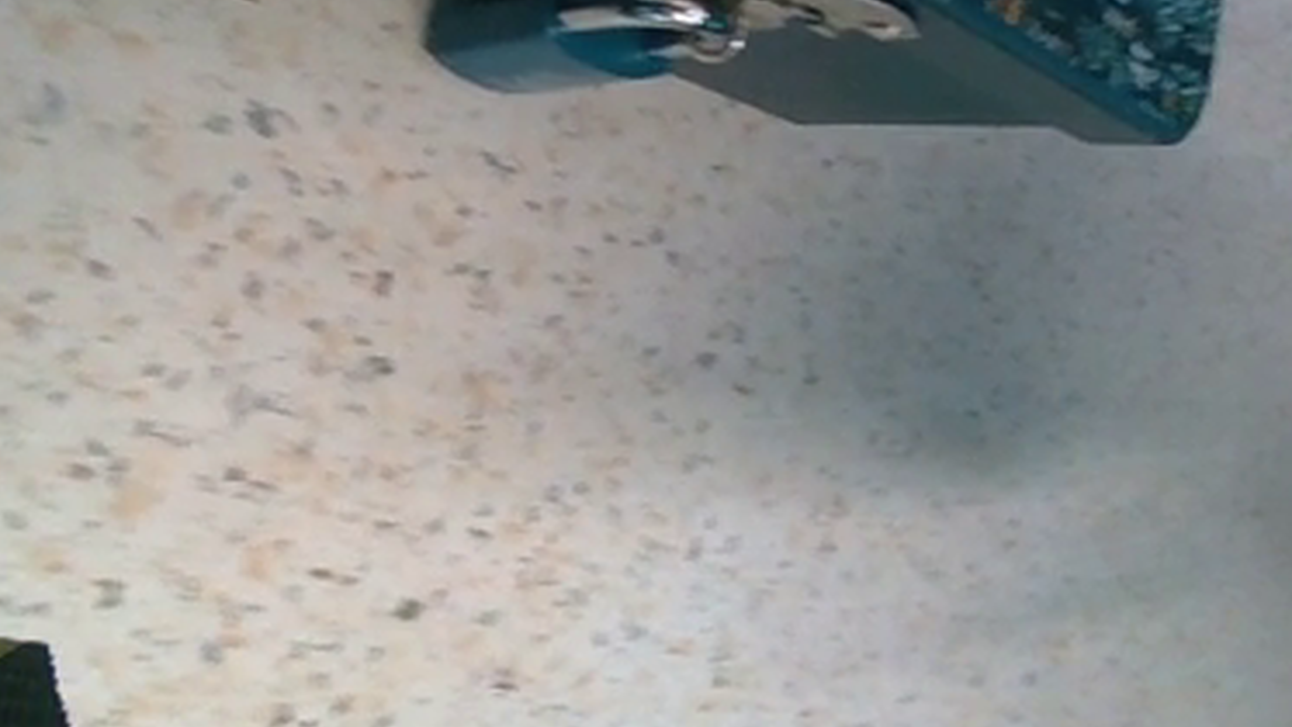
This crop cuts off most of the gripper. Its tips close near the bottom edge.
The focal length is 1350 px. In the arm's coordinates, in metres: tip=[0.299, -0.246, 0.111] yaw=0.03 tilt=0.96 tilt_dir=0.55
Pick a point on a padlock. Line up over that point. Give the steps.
Padlock: at (545, 39)
Going straight down, the gripper lands at: (65, 484)
Gap right in the picture ≈ 0.054 m
Gap up in the picture ≈ 0.053 m
Picture right, in the arm's axes = (cos(yaw), sin(yaw)) = (cos(0.03), sin(0.03)) = (1.000, 0.030)
Picture up, in the arm's axes = (-sin(yaw), cos(yaw)) = (-0.030, 1.000)
Move = gap right × picture right + gap up × picture up = 0.054 × (1.000, 0.030) + 0.053 × (-0.030, 1.000) = (0.052, 0.055) m
Goal = tip + move = (0.299, -0.246) + (0.052, 0.055) = (0.351, -0.191) m
Length of the move = √(0.052² + 0.055²) = 0.076 m
Lined up to begin with (within 0.02 m)? 0.076 ≥ 0.02, so no
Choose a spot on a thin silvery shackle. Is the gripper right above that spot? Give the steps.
Thin silvery shackle: at (694, 15)
Going straight down, the gripper lands at: (65, 484)
Gap right in the picture ≈ 0.062 m
Gap up in the picture ≈ 0.056 m
Picture right, in the arm's axes = (cos(yaw), sin(yaw)) = (cos(0.03), sin(0.03)) = (1.000, 0.030)
Picture up, in the arm's axes = (-sin(yaw), cos(yaw)) = (-0.030, 1.000)
Move = gap right × picture right + gap up × picture up = 0.062 × (1.000, 0.030) + 0.056 × (-0.030, 1.000) = (0.060, 0.058) m
Goal = tip + move = (0.299, -0.246) + (0.060, 0.058) = (0.359, -0.188) m
Length of the move = √(0.060² + 0.058²) = 0.083 m
Lined up (within 0.02 m)? 0.083 ≥ 0.02, so no
